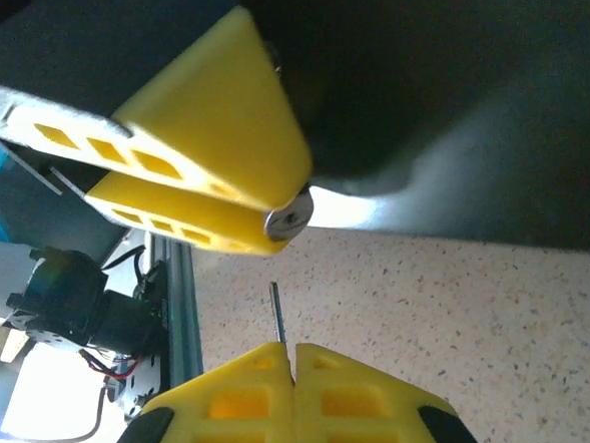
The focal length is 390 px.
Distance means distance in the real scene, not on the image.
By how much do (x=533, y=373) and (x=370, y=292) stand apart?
0.104 metres

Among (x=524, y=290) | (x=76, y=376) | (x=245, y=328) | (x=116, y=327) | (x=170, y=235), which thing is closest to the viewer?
(x=170, y=235)

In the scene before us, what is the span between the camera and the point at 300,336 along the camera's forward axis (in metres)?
0.286

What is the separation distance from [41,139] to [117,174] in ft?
0.114

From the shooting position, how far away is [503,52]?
0.062m

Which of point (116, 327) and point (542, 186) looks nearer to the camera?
point (542, 186)

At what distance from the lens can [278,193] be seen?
8.6 cm

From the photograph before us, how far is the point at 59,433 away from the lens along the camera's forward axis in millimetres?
542

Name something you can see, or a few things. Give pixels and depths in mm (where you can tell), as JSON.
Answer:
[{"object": "key", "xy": [278, 316]}, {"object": "padlock", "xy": [289, 215]}, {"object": "dark box", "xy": [418, 64], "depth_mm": 75}]

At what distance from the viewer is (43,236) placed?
703 mm

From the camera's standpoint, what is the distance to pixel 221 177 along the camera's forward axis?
0.258 feet

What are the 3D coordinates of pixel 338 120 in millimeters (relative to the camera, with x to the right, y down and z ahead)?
(11, -26, 100)

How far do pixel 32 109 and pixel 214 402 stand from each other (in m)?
0.064

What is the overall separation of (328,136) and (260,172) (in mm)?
32

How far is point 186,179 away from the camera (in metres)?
0.083

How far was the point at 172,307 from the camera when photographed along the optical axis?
457 millimetres

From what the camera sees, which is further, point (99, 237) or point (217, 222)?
point (99, 237)

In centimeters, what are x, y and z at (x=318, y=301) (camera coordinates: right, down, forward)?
(1.7, 5.8, 28.9)
